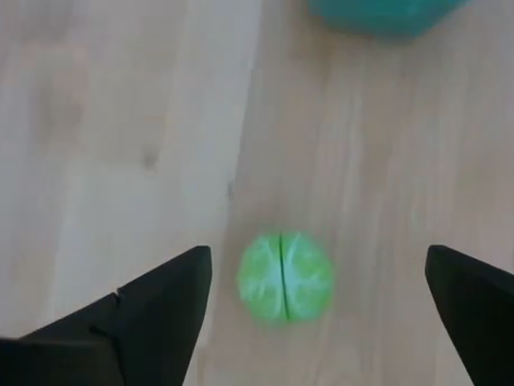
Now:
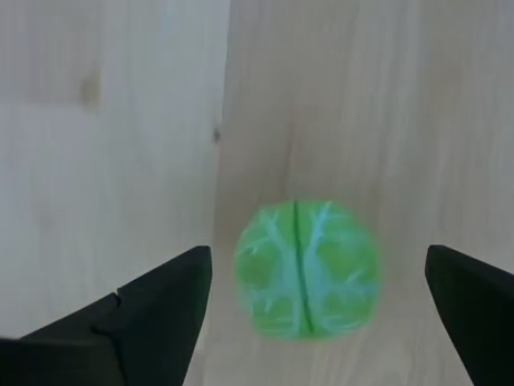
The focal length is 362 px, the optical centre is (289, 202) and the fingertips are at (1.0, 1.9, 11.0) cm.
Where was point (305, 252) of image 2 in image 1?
[285, 261]
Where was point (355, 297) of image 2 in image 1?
[316, 291]
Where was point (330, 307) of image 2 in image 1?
[300, 297]
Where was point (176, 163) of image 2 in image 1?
[201, 210]
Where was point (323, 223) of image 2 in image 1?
[296, 244]
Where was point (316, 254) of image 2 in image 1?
[291, 262]
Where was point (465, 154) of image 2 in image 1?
[391, 211]
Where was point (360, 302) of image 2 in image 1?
[320, 296]
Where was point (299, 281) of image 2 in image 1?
[281, 278]
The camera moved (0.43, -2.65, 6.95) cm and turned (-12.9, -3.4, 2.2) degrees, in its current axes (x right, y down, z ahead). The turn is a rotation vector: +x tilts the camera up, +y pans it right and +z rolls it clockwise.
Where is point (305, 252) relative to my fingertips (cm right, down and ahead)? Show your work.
In image 1: (285, 261)
Lens distortion: small
Corrected for the turn = (285, 261) rotated by (12.9, 3.4, -2.2) degrees = (307, 179)
Parallax in y = 179 − 252 = -73 px
Pixels from centre = 179 − 202 = -23 px
Depth = (focal length × move down − pixels from centre × move ahead) ÷ parallax = (362 × (-2.65) − (-23) × 6.95) ÷ (-73) = (-959.3 − (-159.85)) ÷ (-73) = -799.45 ÷ (-73) = 11.0 cm
Right of the camera = (x − centre x) × depth ÷ focal length = (305 − 289) × 11.0 ÷ 362 = 0.5 cm
Down from the camera = (y − centre y) × depth ÷ focal length = (252 − 202) × 11.0 ÷ 362 = 1.5 cm
From the fingertips = (right, down, depth) − fingertips = (0.5, 1.5, 11.0) − (1.0, 1.9, 11.0) = (-0.5, -0.4, 0.0) cm
If I closed now, would that point be between the fingertips? yes
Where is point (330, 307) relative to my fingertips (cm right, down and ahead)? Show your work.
In image 1: (300, 297)
Lens distortion: small
Corrected for the turn = (300, 297) rotated by (12.9, 3.4, -2.2) degrees = (323, 213)
Parallax in y = 213 − 307 = -94 px
Pixels from centre = 213 − 202 = 11 px
Depth = (focal length × move down − pixels from centre × move ahead) ÷ parallax = (362 × (-2.65) − 11 × 6.95) ÷ (-94) = (-959.3 − 76.45) ÷ (-94) = -1035.75 ÷ (-94) = 11.0 cm
Right of the camera = (x − centre x) × depth ÷ focal length = (330 − 289) × 11.0 ÷ 362 = 1.2 cm
Down from the camera = (y − centre y) × depth ÷ focal length = (307 − 202) × 11.0 ÷ 362 = 3.2 cm
From the fingertips = (right, down, depth) − fingertips = (1.2, 3.2, 11.0) − (1.0, 1.9, 11.0) = (0.2, 1.3, 0.0) cm
If I closed now, would that point be between the fingertips? maybe
